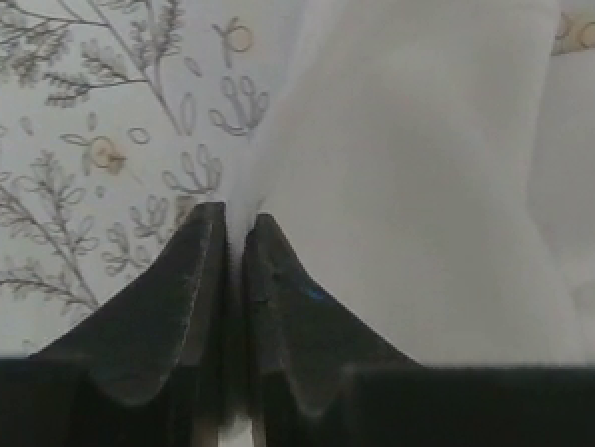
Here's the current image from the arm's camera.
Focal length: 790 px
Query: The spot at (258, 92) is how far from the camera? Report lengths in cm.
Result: 20.9
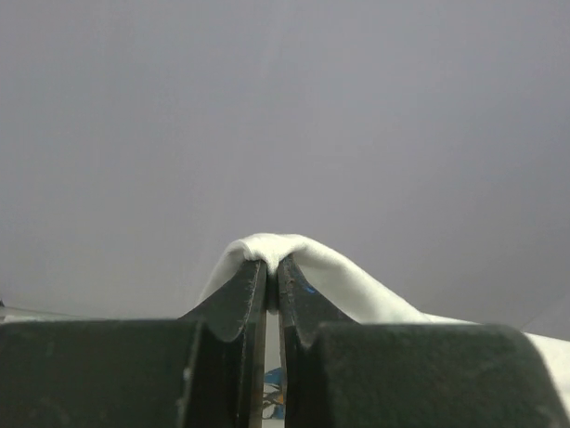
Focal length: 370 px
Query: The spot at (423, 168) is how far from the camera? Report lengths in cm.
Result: 59.7
